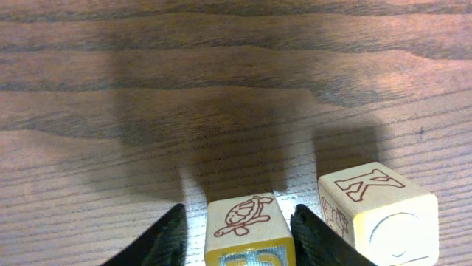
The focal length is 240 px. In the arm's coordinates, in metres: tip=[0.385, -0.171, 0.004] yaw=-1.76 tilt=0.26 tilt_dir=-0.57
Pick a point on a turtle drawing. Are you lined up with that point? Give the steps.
Turtle drawing: at (243, 216)
Spot straight below the gripper: (235, 218)
Gap right in the image ~ 0.002 m
Gap up in the image ~ 0.004 m
Image right, in the arm's axes = (cos(yaw), sin(yaw)) = (cos(-1.76), sin(-1.76)) = (-0.188, -0.982)
Image up, in the arm's axes = (-sin(yaw), cos(yaw)) = (0.982, -0.188)
Move = gap right * image right + gap up * image up = 0.002 * (-0.188, -0.982) + 0.004 * (0.982, -0.188) = (0.004, -0.003) m
New position = tip + move = (0.385, -0.171) + (0.004, -0.003) = (0.389, -0.174) m
Distance to move = sqrt(0.004**2 + (-0.003)**2) = 0.005 m
Lined up (within 0.02 m)? 0.005 < 0.02, so yes
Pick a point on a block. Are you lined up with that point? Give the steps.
Block: at (379, 210)
Spot straight below the gripper: (235, 218)
Gap right in the image ~ 0.045 m
Gap up in the image ~ 0.013 m
Image right, in the arm's axes = (cos(yaw), sin(yaw)) = (cos(-1.76), sin(-1.76)) = (-0.188, -0.982)
Image up, in the arm's axes = (-sin(yaw), cos(yaw)) = (0.982, -0.188)
Move = gap right * image right + gap up * image up = 0.045 * (-0.188, -0.982) + 0.013 * (0.982, -0.188) = (0.004, -0.047) m
New position = tip + move = (0.385, -0.171) + (0.004, -0.047) = (0.389, -0.218) m
Distance to move = sqrt(0.004**2 + (-0.047)**2) = 0.047 m
Lined up (within 0.02 m)? 0.047 >= 0.02, so no
